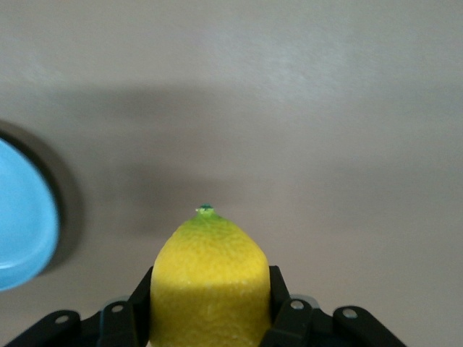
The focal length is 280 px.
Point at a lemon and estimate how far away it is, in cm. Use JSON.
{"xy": [211, 277], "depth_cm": 11.1}
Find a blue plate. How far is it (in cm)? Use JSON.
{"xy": [30, 216], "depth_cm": 30.8}
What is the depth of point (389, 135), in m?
0.305
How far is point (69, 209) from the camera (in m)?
0.317
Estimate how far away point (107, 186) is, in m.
0.311
